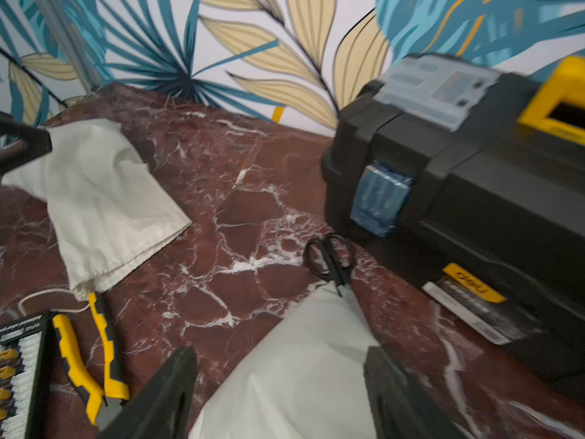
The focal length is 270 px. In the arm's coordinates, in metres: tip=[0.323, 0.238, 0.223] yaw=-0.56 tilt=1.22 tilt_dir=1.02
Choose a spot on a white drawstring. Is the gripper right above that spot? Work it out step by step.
White drawstring: pixel (53, 290)
Where the gripper would land: (283, 420)
Offset right in the picture ≈ -0.273 m
Offset up in the picture ≈ 0.119 m
Picture right, in the arm's axes = (cos(yaw), sin(yaw)) = (cos(-0.56), sin(-0.56)) = (0.847, -0.531)
Picture up, in the arm's axes = (-sin(yaw), cos(yaw)) = (0.531, 0.847)
Move = offset right × picture right + offset up × picture up = -0.273 × (0.847, -0.531) + 0.119 × (0.531, 0.847) = (-0.168, 0.246) m
Goal = tip + move = (0.323, 0.238) + (-0.168, 0.246) = (0.155, 0.484) m
Distance to move = √((-0.168)² + 0.246²) = 0.298 m
Lined up (within 0.02 m)? 0.298 ≥ 0.02, so no
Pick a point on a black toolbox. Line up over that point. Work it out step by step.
Black toolbox: pixel (540, 214)
Where the gripper would land: (283, 420)
Offset right in the picture ≈ 0.187 m
Offset up in the picture ≈ 0.102 m
Picture right, in the arm's axes = (cos(yaw), sin(yaw)) = (cos(-0.56), sin(-0.56)) = (0.847, -0.531)
Picture up, in the arm's axes = (-sin(yaw), cos(yaw)) = (0.531, 0.847)
Move = offset right × picture right + offset up × picture up = 0.187 × (0.847, -0.531) + 0.102 × (0.531, 0.847) = (0.213, -0.013) m
Goal = tip + move = (0.323, 0.238) + (0.213, -0.013) = (0.536, 0.225) m
Distance to move = √(0.213² + (-0.013)²) = 0.213 m
Already lined up (within 0.02 m)? 0.213 ≥ 0.02, so no
